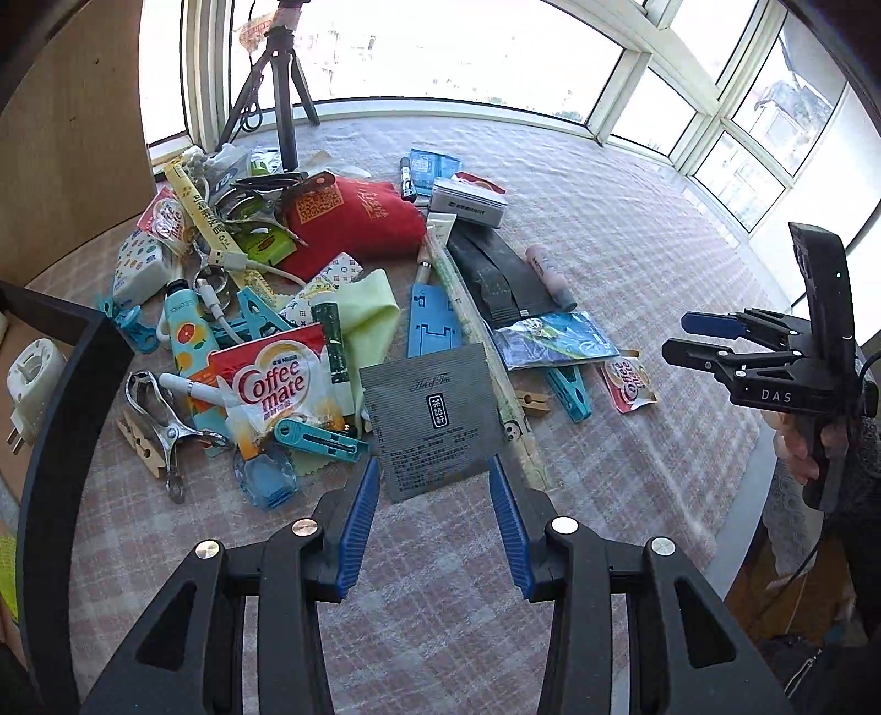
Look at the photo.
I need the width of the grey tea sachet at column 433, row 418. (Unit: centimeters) It's about 7.2 cm across.
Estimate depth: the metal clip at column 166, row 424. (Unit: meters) Somewhere near 0.146 m.
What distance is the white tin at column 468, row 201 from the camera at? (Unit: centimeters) Its depth is about 26.3 cm.
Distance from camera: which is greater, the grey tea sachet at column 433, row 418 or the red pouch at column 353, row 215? The red pouch, I'd say.
